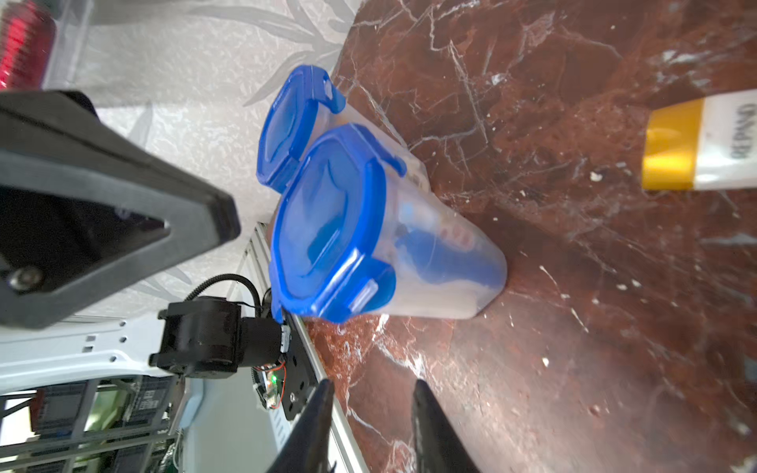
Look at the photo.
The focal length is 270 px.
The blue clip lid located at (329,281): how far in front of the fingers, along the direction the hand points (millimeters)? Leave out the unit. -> 24
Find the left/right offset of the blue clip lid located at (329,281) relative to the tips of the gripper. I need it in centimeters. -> 1.6 to the left
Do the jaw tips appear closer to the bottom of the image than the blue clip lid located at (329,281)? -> yes
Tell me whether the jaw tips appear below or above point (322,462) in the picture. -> above
